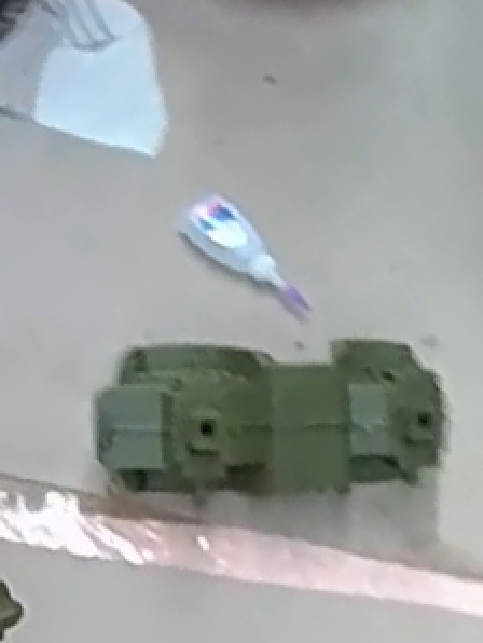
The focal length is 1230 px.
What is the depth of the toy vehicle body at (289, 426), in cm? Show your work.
Opposite edges: (96, 424), (443, 413)
Actual span ≈ 18.8 cm
Span in pixels = sqrt((443 - 96)^2 + (424 - 413)^2) = 347 px
Depth = focal length * actual span / span in pixels = 1230 * 18.8 / 347 = 66.6 cm
